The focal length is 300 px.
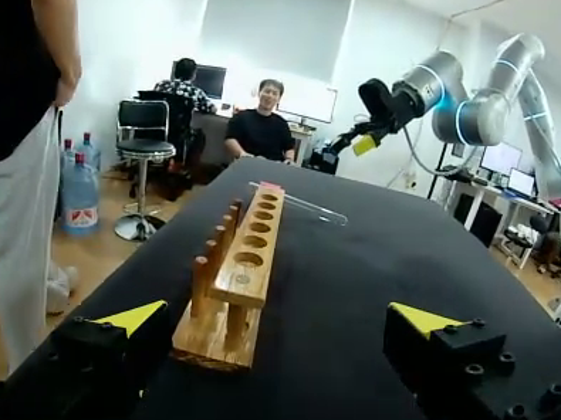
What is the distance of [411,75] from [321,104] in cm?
230.6

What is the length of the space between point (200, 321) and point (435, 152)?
3226 millimetres

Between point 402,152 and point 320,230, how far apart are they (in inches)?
111.72

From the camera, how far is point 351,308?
330mm

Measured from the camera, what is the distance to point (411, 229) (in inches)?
25.63

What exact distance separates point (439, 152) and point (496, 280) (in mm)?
2816

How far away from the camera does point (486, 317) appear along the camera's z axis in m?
0.345

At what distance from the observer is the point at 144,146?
155.5cm

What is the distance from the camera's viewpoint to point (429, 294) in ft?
1.276

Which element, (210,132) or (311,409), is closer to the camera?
(311,409)

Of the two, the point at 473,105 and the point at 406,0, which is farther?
the point at 406,0

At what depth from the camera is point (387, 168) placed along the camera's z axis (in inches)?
120.87

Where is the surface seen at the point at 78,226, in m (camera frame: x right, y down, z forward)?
(-1.201, 0.110, 1.494)

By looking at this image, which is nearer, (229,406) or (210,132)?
(229,406)

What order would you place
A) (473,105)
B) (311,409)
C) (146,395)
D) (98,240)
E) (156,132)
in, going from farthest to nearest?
(156,132)
(98,240)
(473,105)
(311,409)
(146,395)

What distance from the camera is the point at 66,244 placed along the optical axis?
1402mm

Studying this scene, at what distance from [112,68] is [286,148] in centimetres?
165.2

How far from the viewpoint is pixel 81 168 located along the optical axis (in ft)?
4.715

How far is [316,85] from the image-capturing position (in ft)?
8.802

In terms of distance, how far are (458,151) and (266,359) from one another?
2.701 metres

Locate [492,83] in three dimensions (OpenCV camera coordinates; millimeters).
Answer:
(472, -276, 497)

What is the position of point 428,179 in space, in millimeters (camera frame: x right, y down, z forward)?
(1669, -332, 3081)

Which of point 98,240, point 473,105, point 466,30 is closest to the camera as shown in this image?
point 473,105
